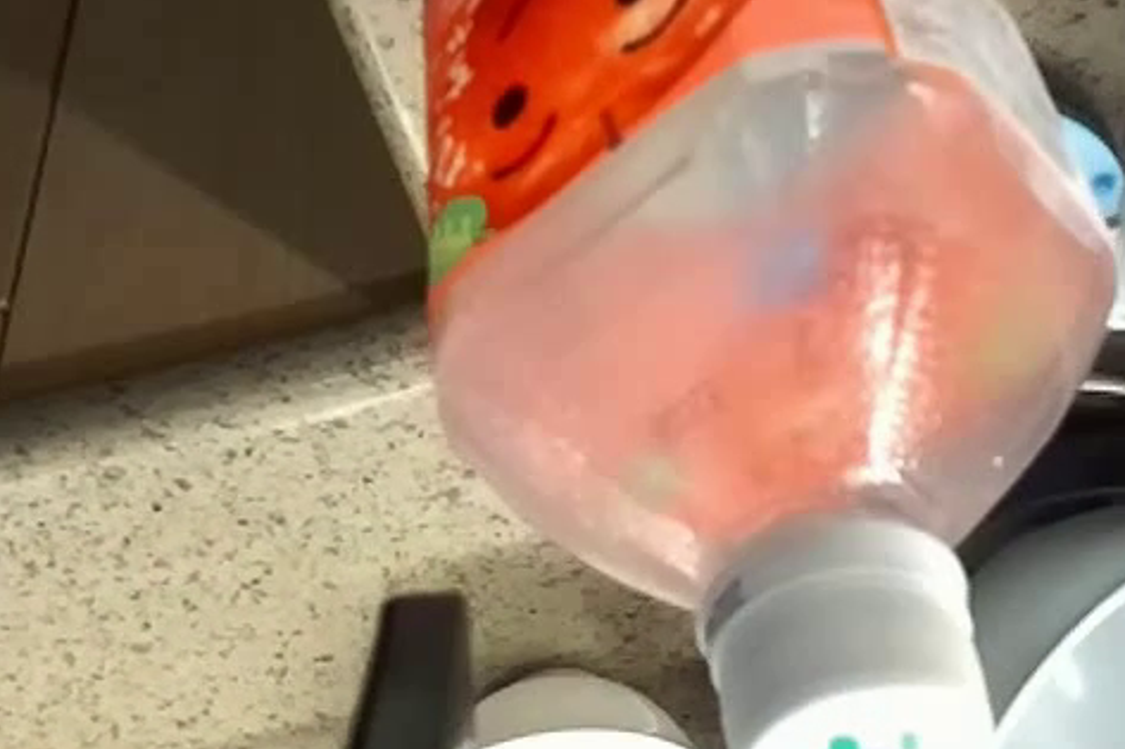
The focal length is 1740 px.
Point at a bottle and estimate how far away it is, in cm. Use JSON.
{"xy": [771, 260], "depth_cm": 21.0}
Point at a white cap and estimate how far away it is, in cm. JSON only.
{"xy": [836, 609], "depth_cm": 19.6}
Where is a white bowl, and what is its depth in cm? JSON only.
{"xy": [1088, 621], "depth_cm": 50.9}
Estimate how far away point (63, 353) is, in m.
0.636
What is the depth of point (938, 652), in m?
0.193
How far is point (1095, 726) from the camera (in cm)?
59.3
